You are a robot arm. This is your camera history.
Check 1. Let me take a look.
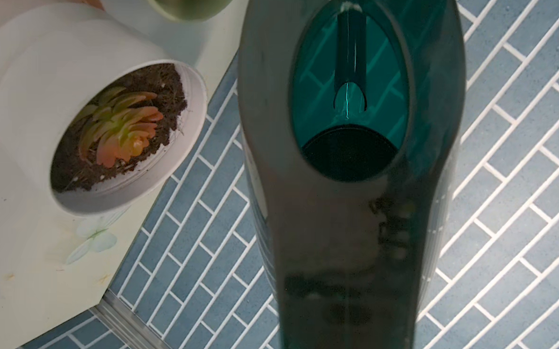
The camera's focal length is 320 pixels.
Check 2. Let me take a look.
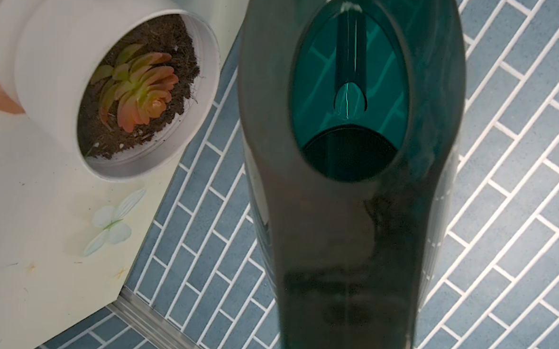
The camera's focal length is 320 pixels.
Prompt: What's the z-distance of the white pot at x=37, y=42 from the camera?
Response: 0.212 m

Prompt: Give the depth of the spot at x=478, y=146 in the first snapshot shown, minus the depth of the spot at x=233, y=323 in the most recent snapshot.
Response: -0.217 m

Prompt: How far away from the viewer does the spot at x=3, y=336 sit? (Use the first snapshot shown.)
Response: 0.523 m

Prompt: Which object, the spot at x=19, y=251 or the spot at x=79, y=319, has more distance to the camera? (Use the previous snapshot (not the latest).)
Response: the spot at x=79, y=319

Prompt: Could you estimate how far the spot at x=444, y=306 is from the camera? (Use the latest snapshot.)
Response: 0.487 m

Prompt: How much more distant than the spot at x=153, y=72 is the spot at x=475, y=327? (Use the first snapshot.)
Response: 0.195 m

